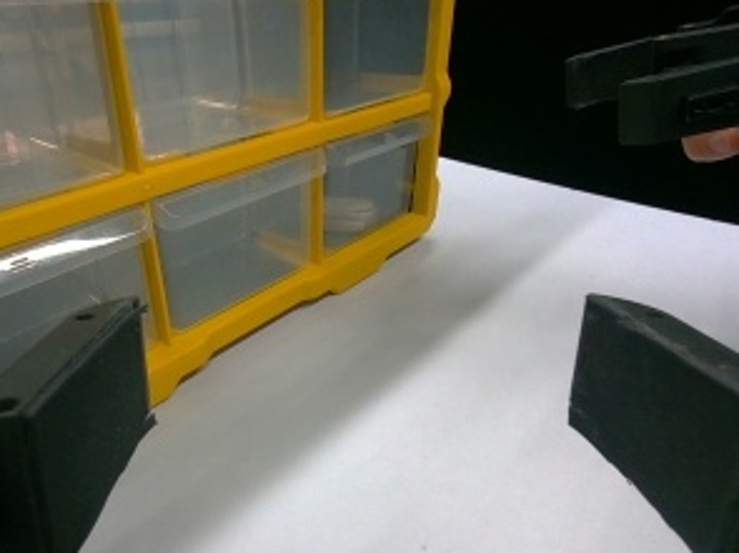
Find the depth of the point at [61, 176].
approx. 210 mm

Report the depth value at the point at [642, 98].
approx. 203 mm

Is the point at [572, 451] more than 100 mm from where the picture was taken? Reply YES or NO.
YES

